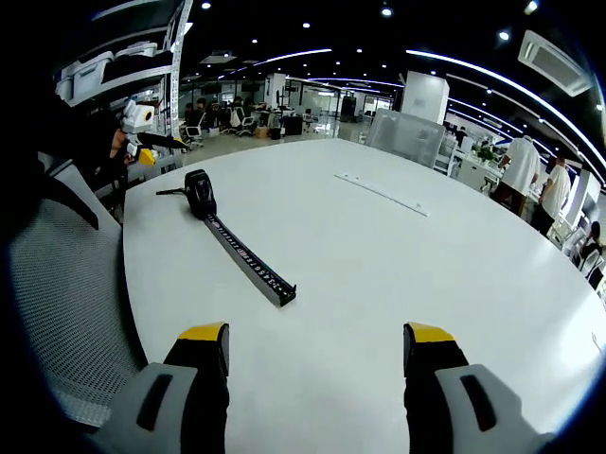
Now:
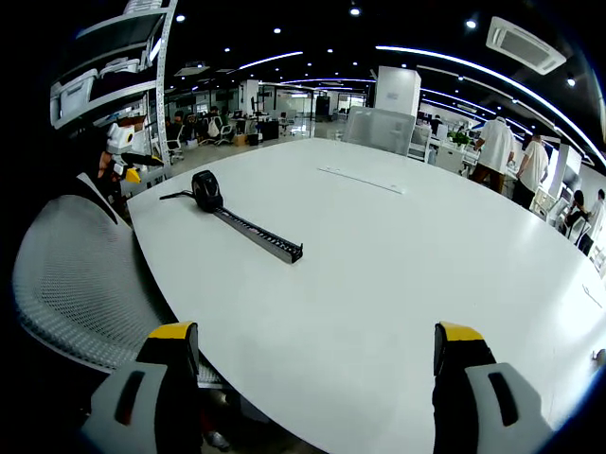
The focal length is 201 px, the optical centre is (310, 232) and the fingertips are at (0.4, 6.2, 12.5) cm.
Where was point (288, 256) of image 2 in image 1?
[277, 298]
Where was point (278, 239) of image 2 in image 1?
[268, 271]
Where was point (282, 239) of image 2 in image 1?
[273, 273]
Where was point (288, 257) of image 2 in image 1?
[276, 299]
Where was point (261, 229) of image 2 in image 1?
[251, 252]
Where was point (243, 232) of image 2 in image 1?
[230, 252]
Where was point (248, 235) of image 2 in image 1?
[235, 257]
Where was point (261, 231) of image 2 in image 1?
[251, 255]
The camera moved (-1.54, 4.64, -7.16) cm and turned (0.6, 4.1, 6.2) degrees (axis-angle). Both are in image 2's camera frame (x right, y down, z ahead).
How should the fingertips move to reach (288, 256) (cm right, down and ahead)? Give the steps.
Match in image 1: (277, 298)
Lens distortion: small
Without the rotation = (277, 298) rotated by (-0.6, -4.1, -6.2) degrees = (270, 305)
Disparity in y = 305 - 256 = 49 px
Pixels from centre = 305 - 232 = 73 px
Depth = (focal length * move down - pixels from centre * move ahead) / disparity = (201 * 4.64 - 73 * (-7.16)) / 49 = (932.64 - (-522.68)) / 49 = 1455.32 / 49 = 29.7 cm
Right of the camera = (x - centre x) * depth / focal length = (288 - 310) * 29.7 / 201 = -3.3 cm
Down from the camera = (y - centre y) * depth / focal length = (256 - 232) * 29.7 / 201 = 3.5 cm
From the fingertips = (right, down, depth) - fingertips = (-3.3, 3.5, 29.7) - (0.4, 6.2, 12.5) = (-3.7, -2.7, 17.2) cm
Between the fingers? no
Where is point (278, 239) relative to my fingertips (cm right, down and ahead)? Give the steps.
Match in image 1: (268, 271)
Lens distortion: small
Without the rotation = (268, 271) rotated by (-0.6, -4.1, -6.2) degrees = (257, 279)
Disparity in y = 279 - 239 = 40 px
Pixels from centre = 279 - 232 = 47 px
Depth = (focal length * move down - pixels from centre * move ahead) / disparity = (201 * 4.64 - 47 * (-7.16)) / 40 = (932.64 - (-336.52)) / 40 = 1269.16 / 40 = 31.7 cm
Right of the camera = (x - centre x) * depth / focal length = (278 - 310) * 31.7 / 201 = -5.0 cm
Down from the camera = (y - centre y) * depth / focal length = (239 - 232) * 31.7 / 201 = 1.1 cm
From the fingertips = (right, down, depth) - fingertips = (-5.0, 1.1, 31.7) - (0.4, 6.2, 12.5) = (-5.4, -5.1, 19.2) cm
Between the fingers? no
